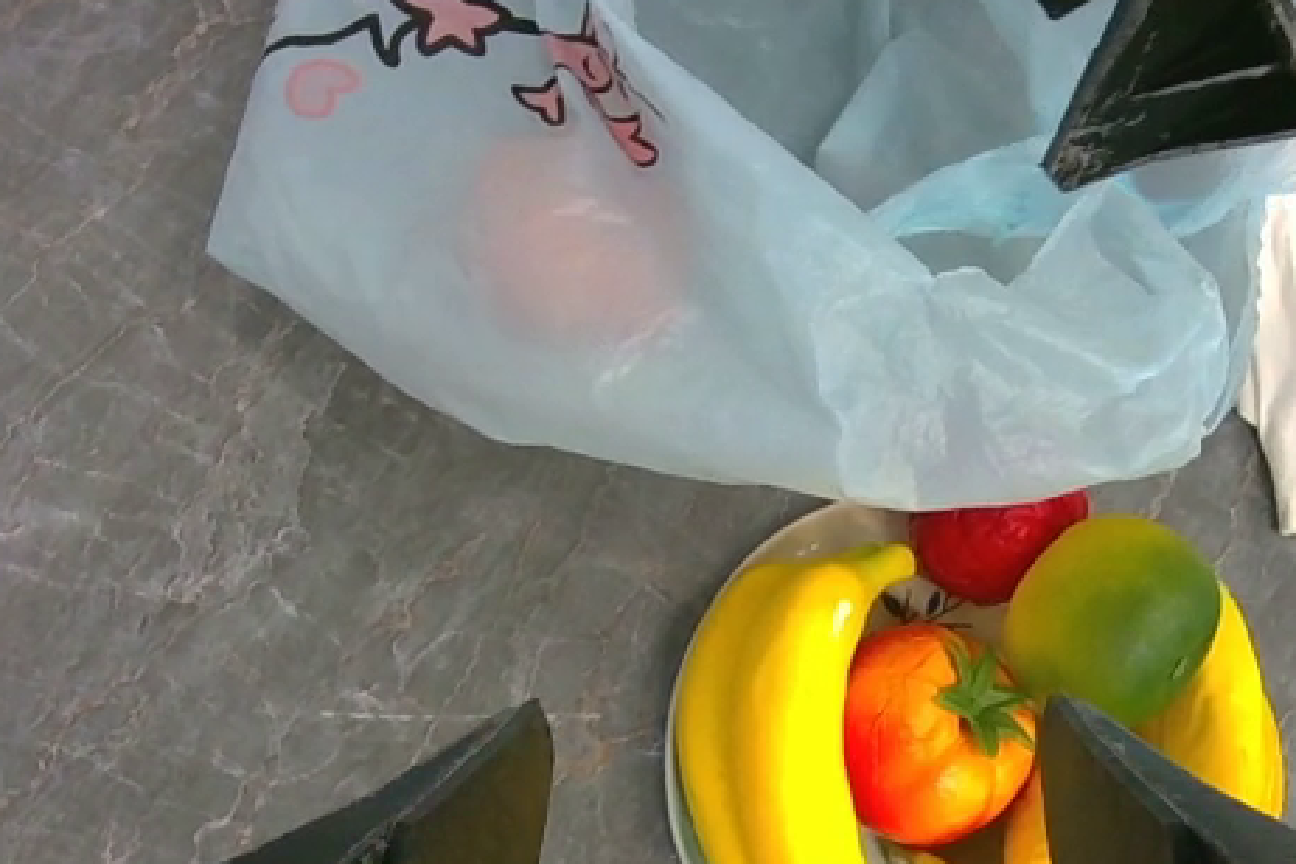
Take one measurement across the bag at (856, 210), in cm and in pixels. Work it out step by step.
True span ≈ 32.1 cm
Endpoints: (220, 210), (1260, 210)
Apparent span = 1260 - 220 = 1040 px
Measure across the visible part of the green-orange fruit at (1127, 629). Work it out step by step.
True span ≈ 6.3 cm
Endpoints: (1034, 567), (1193, 673)
Apparent span = √((1193 - 1034)² + (673 - 567)²) = 191 px
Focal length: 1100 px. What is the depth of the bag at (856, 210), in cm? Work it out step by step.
Distance = focal length × true span / apparent span = 1100 × 32.1 / 1040 = 34.0 cm
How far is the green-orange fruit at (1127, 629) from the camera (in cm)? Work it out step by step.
Distance = focal length × true span / apparent span = 1100 × 6.3 / 191 = 36.3 cm
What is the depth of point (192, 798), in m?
0.348
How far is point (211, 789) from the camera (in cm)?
35.1
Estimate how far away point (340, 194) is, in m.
0.329
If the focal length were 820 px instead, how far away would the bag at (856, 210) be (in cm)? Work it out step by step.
Distance = focal length × true span / apparent span = 820 × 32.1 / 1040 = 25.3 cm
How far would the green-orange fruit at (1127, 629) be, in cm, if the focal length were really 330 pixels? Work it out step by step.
Distance = focal length × true span / apparent span = 330 × 6.3 / 191 = 10.9 cm
